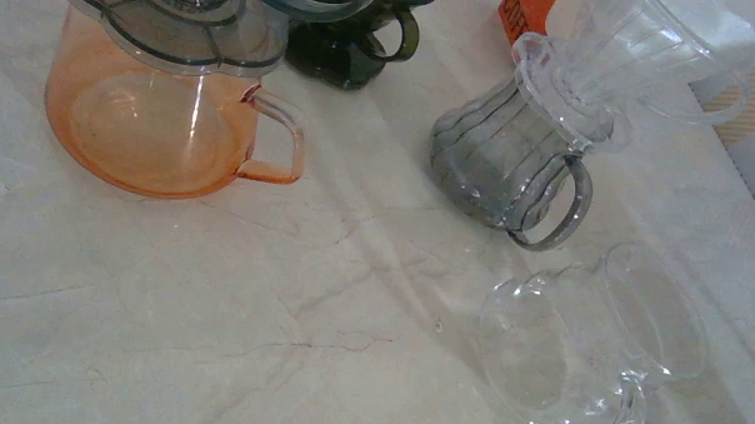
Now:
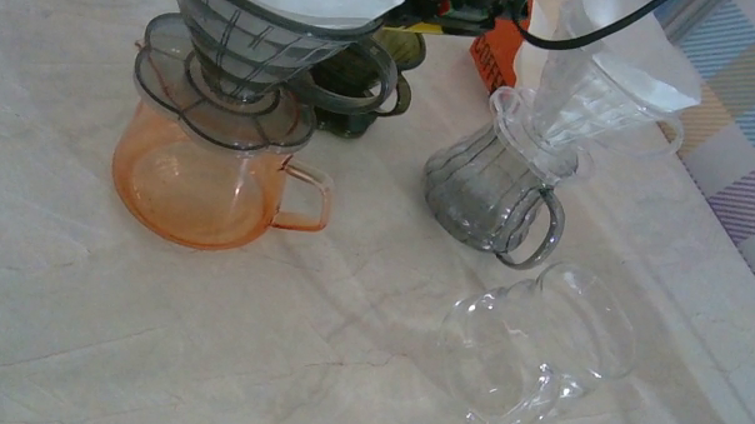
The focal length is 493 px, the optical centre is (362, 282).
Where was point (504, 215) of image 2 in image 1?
[521, 186]
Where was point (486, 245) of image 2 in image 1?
[498, 221]
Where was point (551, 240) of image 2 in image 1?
[574, 219]
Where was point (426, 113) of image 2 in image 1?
[441, 72]
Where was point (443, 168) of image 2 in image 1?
[452, 128]
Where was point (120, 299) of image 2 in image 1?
[40, 248]
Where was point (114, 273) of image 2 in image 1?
[36, 217]
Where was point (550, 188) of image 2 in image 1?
[578, 155]
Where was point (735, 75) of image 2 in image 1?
out of view
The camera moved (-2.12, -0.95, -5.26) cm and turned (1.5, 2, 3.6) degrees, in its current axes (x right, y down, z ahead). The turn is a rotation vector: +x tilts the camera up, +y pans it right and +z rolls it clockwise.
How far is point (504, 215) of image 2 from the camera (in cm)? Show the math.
In image 1: (521, 186)
Lens distortion: small
Corrected for the turn = (521, 186) rotated by (-1.5, -2, -3.6) degrees = (496, 191)
Parallax in y = 191 − 215 = -24 px
Pixels from centre = 191 − 282 = -91 px
Depth = (focal length × move down − pixels from centre × move ahead) / parallax = (493 × (-0.95) − (-91) × (-5.26)) / (-24) = (-468.35 − 478.66) / (-24) = -947.01 / (-24) = 39.5 cm
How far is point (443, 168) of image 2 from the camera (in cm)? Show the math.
In image 1: (452, 128)
Lens distortion: small
Corrected for the turn = (452, 128) rotated by (-1.5, -2, -3.6) degrees = (424, 138)
Parallax in y = 138 − 168 = -30 px
Pixels from centre = 138 − 282 = -144 px
Depth = (focal length × move down − pixels from centre × move ahead) / parallax = (493 × (-0.95) − (-144) × (-5.26)) / (-30) = (-468.35 − 757.44) / (-30) = -1225.79 / (-30) = 40.9 cm
